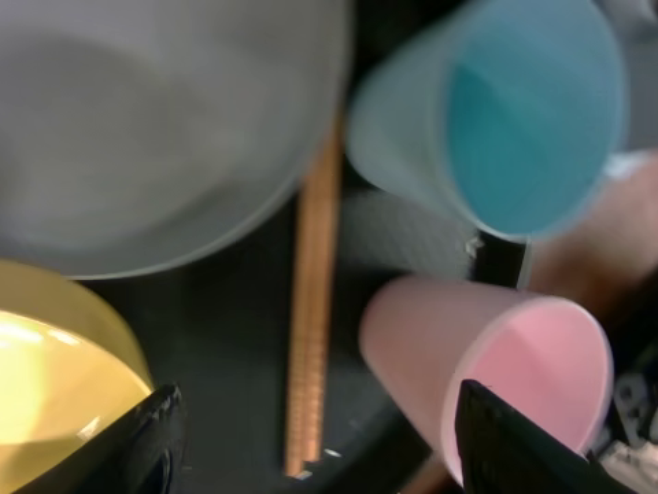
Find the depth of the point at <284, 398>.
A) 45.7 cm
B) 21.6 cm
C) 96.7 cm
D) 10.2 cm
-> B)
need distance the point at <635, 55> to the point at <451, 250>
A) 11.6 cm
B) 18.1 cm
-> A)
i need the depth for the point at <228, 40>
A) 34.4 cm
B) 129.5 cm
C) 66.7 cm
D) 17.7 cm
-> D)
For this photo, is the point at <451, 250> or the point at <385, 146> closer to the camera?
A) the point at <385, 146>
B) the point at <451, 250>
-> A)
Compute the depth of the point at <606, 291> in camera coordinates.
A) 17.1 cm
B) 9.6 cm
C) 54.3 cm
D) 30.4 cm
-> D)
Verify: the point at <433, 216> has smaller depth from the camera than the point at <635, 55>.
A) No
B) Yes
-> A)
